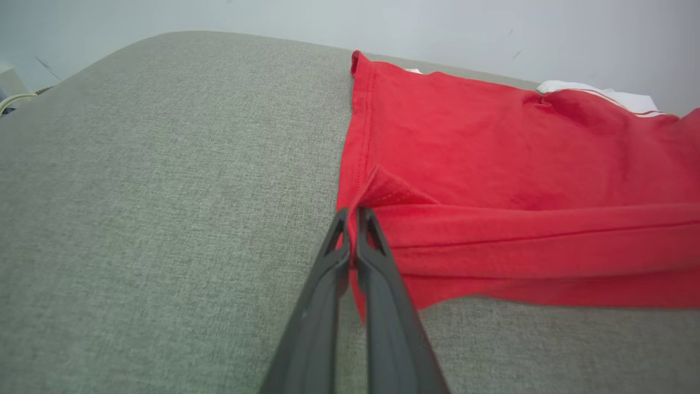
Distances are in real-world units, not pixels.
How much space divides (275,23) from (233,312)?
0.547 meters

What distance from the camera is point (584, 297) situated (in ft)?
0.457

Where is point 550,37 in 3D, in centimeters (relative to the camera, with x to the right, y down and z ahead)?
(39.6, -29.7, 49.7)

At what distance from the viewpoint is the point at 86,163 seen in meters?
0.163

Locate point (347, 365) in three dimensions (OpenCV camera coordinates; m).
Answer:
(0.000, 0.076, 0.113)

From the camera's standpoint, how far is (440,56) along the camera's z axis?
1.754ft

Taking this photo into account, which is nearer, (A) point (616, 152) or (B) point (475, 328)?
(B) point (475, 328)

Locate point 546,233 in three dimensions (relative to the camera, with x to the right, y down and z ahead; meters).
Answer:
(0.103, 0.023, 0.136)

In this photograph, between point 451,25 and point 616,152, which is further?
point 451,25

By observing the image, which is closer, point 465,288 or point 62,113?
point 465,288

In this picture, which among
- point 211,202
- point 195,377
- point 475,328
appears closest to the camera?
point 195,377

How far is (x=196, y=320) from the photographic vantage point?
11.8 cm

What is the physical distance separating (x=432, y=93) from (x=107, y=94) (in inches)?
11.37

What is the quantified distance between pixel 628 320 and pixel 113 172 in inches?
12.32

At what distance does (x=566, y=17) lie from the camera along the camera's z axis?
1.544 feet

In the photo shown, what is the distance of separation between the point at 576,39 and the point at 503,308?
2.060 ft

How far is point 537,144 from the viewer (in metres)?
0.220

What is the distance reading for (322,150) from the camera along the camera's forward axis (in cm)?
18.8

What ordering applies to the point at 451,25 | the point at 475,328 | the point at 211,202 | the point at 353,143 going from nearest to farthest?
the point at 475,328 < the point at 211,202 < the point at 353,143 < the point at 451,25

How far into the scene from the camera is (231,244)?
139 millimetres

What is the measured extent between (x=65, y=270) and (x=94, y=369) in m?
0.052

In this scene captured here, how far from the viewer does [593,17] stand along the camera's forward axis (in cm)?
46.6

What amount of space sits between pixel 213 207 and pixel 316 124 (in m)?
0.098
